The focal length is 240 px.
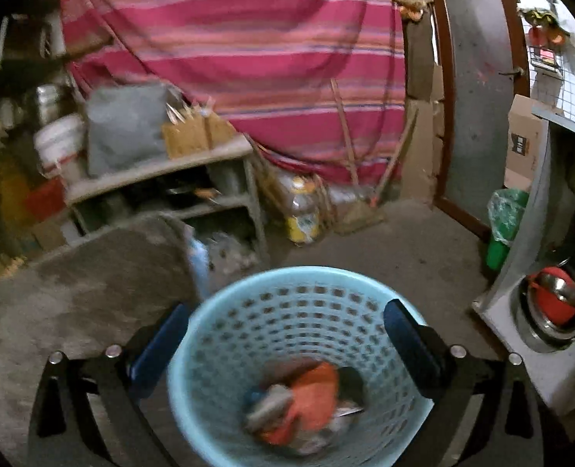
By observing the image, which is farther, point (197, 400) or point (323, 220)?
point (323, 220)

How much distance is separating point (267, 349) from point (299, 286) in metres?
0.121

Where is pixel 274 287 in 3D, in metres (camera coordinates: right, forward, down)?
(-0.016, 0.287, 0.067)

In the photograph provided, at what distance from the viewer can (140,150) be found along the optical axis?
0.716 m

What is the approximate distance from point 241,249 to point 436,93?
4.689ft

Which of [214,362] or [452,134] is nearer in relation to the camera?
[214,362]

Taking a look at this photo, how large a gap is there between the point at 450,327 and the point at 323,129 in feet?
3.582

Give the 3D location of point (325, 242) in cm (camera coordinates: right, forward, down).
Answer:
(18.8, 118.4, 4.6)

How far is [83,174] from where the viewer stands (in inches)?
31.07

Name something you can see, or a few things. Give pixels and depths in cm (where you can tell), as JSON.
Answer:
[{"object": "counter", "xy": [505, 317]}, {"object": "worn grey table", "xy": [90, 287], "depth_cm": 28.8}, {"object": "light blue perforated basket", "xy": [245, 326], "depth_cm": 28.9}, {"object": "green bin", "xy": [503, 229]}]

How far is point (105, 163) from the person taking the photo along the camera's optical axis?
0.779 meters

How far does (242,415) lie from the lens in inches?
10.54

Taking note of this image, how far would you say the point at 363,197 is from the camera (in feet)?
4.483

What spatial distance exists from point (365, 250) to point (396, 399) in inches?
37.63

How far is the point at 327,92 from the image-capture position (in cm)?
106.9

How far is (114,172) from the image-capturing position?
78.1 cm

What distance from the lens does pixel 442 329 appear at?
68.1 centimetres
